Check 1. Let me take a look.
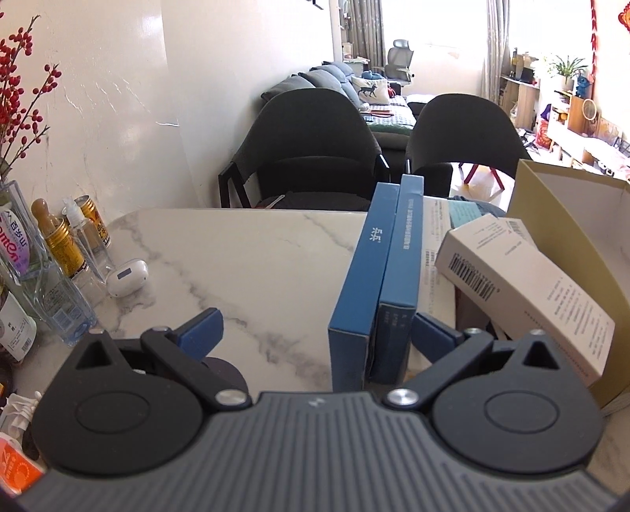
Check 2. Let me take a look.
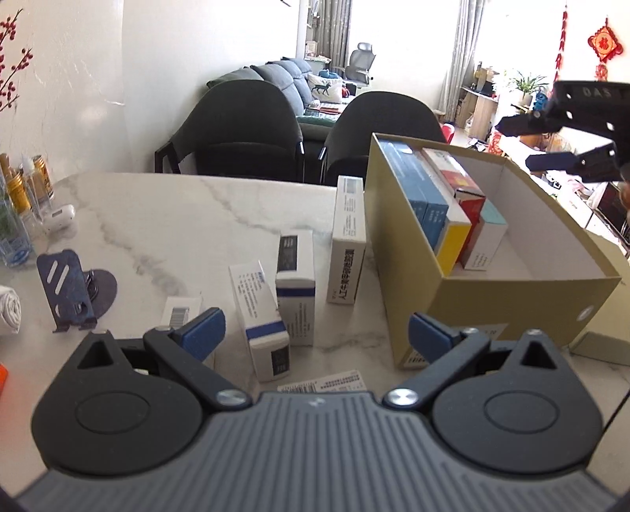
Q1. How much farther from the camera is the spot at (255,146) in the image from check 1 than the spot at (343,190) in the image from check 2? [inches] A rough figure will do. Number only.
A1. 24

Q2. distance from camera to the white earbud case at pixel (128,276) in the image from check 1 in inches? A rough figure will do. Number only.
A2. 12

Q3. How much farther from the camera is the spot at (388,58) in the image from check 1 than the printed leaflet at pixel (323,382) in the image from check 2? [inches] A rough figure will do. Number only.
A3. 129

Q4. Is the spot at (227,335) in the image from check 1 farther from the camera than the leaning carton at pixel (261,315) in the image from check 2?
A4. yes

